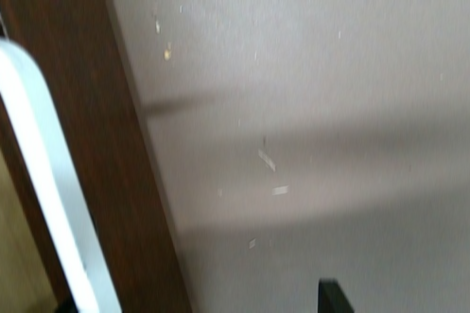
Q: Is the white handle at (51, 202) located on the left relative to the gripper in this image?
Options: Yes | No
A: Yes
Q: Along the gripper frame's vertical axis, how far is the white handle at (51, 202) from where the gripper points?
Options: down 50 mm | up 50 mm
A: up 50 mm
